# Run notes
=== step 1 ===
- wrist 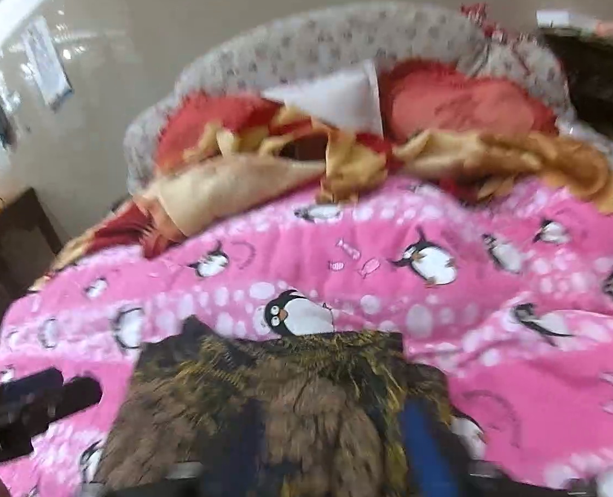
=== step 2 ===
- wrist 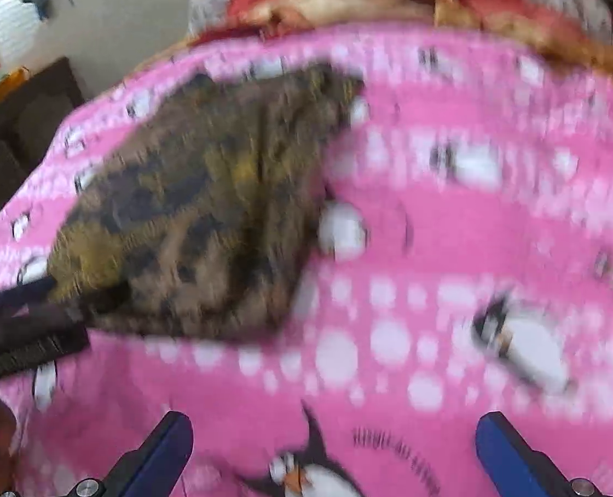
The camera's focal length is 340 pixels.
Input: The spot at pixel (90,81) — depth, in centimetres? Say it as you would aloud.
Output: One hundred thirty-seven centimetres
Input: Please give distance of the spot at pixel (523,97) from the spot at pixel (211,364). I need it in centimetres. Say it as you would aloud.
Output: Thirty-seven centimetres
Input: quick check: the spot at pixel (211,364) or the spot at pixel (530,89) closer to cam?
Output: The spot at pixel (211,364)
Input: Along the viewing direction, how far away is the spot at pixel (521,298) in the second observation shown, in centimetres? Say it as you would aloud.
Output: Fifteen centimetres
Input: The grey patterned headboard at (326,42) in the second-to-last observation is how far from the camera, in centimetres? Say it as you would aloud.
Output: Seventy-seven centimetres
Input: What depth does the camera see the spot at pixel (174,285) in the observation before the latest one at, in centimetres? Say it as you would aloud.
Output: Twenty-nine centimetres
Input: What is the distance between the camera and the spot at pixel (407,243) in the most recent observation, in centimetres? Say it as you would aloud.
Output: Eighteen centimetres
